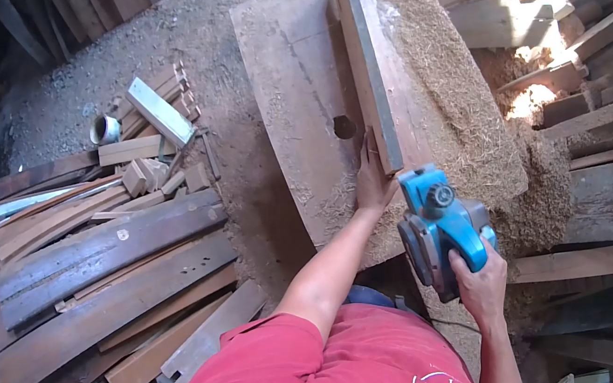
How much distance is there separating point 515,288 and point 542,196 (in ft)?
1.544

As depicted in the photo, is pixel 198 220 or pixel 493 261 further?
pixel 198 220

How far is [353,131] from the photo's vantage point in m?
0.715

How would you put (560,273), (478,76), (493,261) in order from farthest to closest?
1. (560,273)
2. (478,76)
3. (493,261)

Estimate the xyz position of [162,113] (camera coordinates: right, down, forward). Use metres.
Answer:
(-0.805, -0.428, 1.396)

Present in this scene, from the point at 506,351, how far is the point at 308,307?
0.308m

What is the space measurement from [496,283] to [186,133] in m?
1.456

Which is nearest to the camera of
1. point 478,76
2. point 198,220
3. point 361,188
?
point 361,188

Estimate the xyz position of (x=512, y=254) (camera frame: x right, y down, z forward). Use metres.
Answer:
(0.840, 0.255, 0.941)

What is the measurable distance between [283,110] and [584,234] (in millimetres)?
1114

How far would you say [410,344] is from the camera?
31.9cm

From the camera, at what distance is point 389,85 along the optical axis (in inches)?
28.09

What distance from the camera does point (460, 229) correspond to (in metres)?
0.386

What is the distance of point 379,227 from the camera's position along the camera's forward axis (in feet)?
2.258

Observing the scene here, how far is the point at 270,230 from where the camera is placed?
4.755 feet

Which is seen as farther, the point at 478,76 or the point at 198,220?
the point at 198,220

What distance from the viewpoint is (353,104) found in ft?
2.355

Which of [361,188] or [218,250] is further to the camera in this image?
[218,250]

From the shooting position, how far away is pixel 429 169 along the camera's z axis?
48.6 cm

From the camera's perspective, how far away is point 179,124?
4.543ft

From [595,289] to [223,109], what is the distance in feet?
6.509

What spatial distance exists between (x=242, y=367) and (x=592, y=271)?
123.1 cm

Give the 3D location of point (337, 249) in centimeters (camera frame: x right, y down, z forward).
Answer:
(5.0, 9.6, 47.0)
